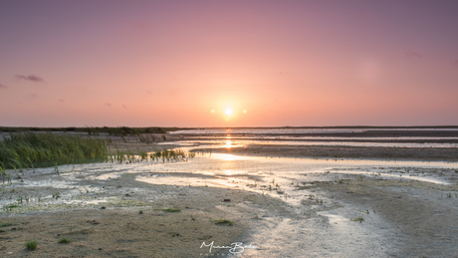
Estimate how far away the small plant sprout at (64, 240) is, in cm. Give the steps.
Edges: (58, 241), (70, 241)
Physical span ≈ 24.3 cm
Apparent span = 70 - 58 = 12 px
Focal length ≈ 300 px
Distance = focal length · physical span / apparent span = 300 · 24.3 / 12 = 607.5 cm
